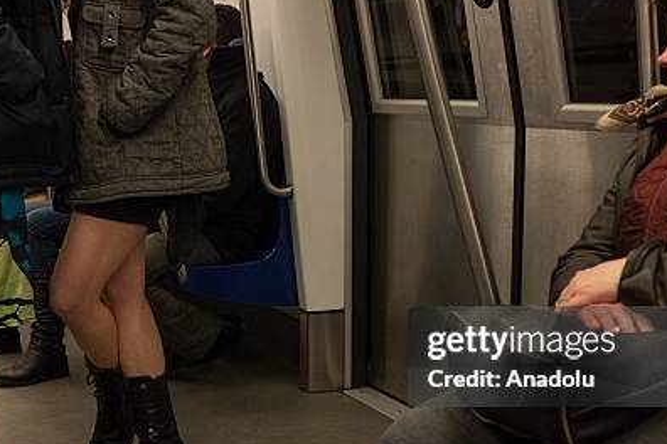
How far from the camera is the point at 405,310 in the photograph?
355cm

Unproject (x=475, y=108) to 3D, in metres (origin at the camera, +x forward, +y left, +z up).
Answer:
(3.08, -0.36, 0.29)

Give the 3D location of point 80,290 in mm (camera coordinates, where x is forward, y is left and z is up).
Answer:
(2541, 529, -142)

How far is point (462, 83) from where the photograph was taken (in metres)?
3.19

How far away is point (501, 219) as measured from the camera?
302 cm

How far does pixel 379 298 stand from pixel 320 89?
649mm

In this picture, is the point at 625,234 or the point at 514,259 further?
the point at 514,259

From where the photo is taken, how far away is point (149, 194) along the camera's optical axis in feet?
8.21

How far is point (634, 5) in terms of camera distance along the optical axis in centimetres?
250

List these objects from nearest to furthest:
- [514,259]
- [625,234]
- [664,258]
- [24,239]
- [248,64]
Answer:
[664,258]
[625,234]
[24,239]
[514,259]
[248,64]

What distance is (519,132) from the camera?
2917mm

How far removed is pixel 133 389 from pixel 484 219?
0.99m

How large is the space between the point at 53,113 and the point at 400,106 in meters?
1.35

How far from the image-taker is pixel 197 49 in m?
2.48

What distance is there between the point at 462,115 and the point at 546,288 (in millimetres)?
518

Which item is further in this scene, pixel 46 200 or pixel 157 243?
pixel 46 200

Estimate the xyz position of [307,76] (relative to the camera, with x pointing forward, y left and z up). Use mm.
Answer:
(3526, 75, 420)

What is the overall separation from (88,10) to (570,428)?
4.87 feet

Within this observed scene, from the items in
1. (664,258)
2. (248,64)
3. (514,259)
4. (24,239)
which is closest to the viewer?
(664,258)

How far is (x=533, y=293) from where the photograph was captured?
2966 mm

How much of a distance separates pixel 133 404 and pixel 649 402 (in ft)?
4.99

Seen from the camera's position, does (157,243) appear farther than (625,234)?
Yes

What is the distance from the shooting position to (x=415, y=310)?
139cm
